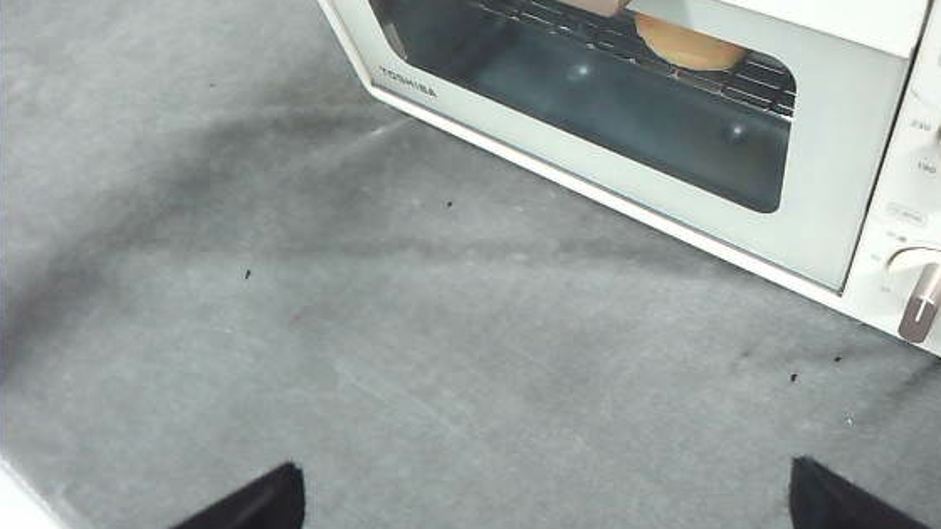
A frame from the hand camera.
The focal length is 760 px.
Input: Quick one, camera's view: which side of the oven at (802,155) is farther from the gripper, left or right?
A. right
B. left
Output: A
Input: Turning the photo upside down by spinning it 180 degrees, on which side would the bread at (688,44) appear, left or right?
A. right
B. left
Output: B
Input: If the oven at (802,155) slid straight away from the gripper, which way would it move across this image, right or left?
A. right
B. left
Output: A
